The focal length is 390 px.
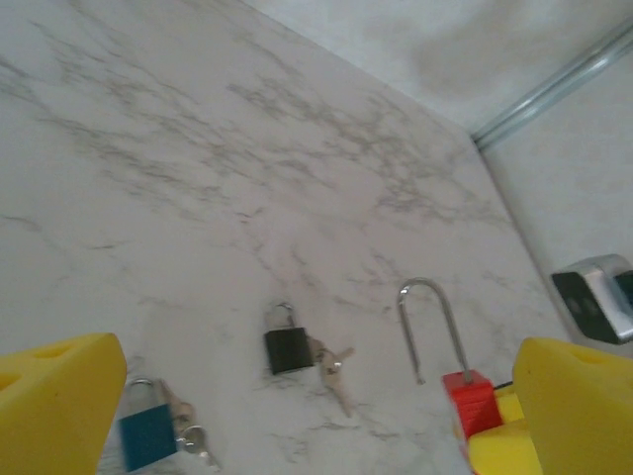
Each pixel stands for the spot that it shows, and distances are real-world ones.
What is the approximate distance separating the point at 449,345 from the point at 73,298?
1.107 ft

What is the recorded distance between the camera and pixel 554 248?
0.687 meters

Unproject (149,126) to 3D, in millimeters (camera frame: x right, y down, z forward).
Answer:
(-126, -84, 294)

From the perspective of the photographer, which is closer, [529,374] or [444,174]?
[529,374]

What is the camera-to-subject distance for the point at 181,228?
26.8 centimetres

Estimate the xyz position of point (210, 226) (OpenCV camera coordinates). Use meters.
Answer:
(-0.077, -0.007, 0.284)

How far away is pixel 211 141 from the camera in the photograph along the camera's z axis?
1.072ft

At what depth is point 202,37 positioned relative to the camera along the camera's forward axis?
38.9cm

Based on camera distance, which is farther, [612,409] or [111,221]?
[111,221]

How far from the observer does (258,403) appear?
241 millimetres

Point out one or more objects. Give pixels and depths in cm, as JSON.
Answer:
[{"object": "black padlock", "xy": [288, 348], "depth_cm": 25.9}, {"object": "red padlock", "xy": [472, 397], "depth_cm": 19.0}, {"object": "marble table", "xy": [248, 178], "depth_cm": 33.3}, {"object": "blue padlock", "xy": [146, 430], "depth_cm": 18.8}]

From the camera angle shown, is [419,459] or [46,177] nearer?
[46,177]

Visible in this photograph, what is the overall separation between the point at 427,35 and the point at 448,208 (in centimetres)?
25.9

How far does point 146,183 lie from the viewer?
268 mm

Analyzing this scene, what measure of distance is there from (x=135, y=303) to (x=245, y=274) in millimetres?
81

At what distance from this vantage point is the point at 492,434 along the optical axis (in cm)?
17.8

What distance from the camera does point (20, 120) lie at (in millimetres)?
234

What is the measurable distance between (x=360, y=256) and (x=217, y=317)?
16.7 centimetres
